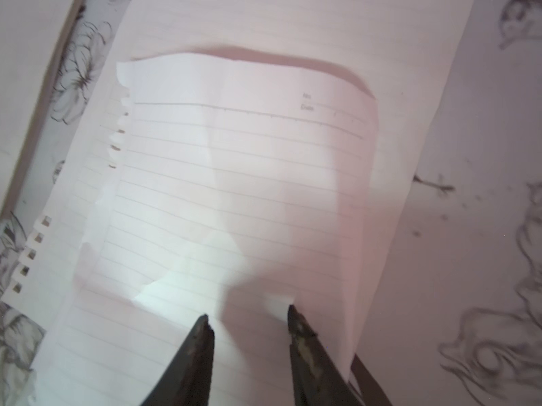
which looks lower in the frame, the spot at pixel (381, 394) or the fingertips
the spot at pixel (381, 394)
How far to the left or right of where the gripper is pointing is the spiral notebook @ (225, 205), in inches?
0.5 in left
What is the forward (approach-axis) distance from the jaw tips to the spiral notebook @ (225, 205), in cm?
3.5 cm
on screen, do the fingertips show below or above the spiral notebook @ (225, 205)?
below
